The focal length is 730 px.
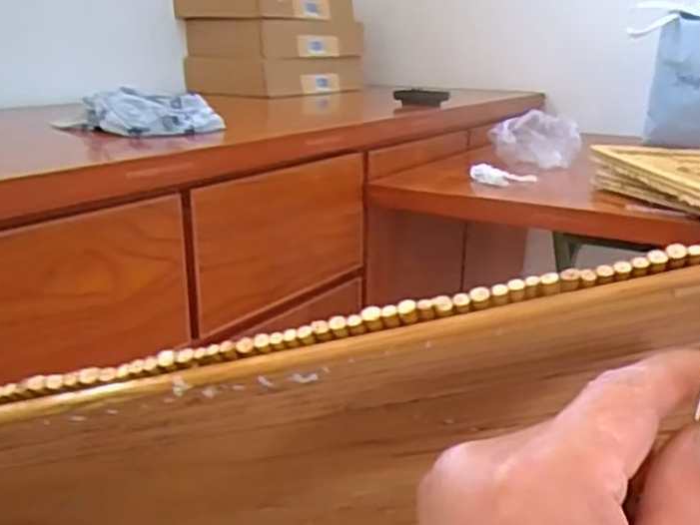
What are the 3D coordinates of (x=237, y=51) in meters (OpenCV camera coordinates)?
(-0.234, -0.439, 1.530)

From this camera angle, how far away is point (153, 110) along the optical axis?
968 millimetres

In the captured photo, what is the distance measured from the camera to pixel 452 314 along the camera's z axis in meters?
0.219

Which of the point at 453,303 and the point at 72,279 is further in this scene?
the point at 72,279

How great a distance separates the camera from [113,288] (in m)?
0.792

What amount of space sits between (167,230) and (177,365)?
0.626 metres

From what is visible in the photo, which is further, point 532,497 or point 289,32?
point 289,32

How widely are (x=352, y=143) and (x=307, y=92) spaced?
510mm

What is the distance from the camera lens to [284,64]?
154.7cm

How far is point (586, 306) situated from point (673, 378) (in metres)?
0.034

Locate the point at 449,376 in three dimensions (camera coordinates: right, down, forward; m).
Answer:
(0.034, 0.038, 0.246)

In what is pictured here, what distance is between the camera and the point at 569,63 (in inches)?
74.76

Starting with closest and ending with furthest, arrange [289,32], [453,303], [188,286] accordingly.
[453,303] → [188,286] → [289,32]

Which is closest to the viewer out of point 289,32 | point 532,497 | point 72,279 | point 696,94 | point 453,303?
point 532,497

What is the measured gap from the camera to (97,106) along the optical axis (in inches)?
37.51

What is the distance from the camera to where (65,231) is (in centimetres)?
73.4

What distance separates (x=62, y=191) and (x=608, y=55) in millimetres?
1519

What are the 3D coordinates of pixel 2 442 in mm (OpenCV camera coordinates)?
(-118, 61, 252)

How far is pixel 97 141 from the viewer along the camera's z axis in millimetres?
978

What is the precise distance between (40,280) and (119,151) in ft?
0.910

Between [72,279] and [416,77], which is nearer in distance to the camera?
[72,279]

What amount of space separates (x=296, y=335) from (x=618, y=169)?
87.3cm

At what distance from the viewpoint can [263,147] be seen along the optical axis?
976 mm
